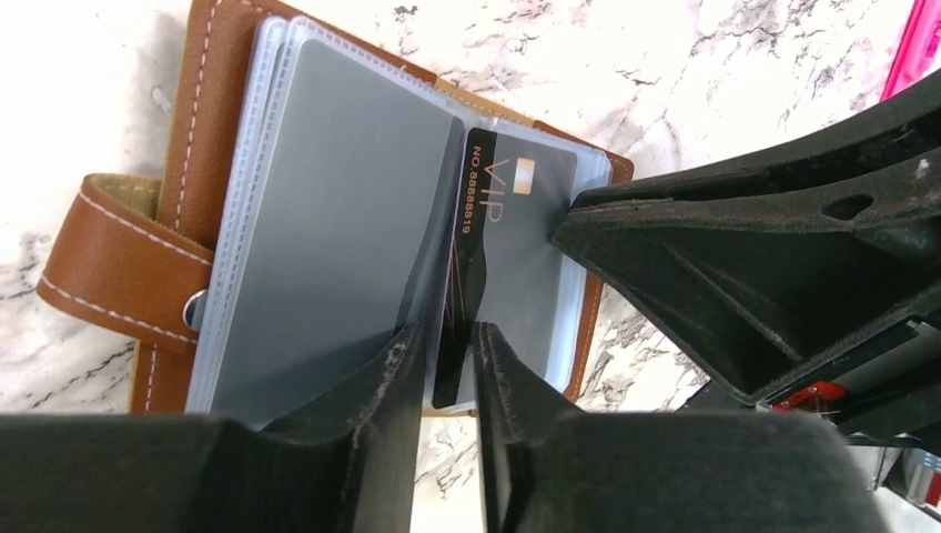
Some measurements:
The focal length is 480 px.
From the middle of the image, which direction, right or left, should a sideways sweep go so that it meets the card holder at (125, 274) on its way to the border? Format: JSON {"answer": "left"}
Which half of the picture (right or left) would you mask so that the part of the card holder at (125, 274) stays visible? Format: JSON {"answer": "right"}
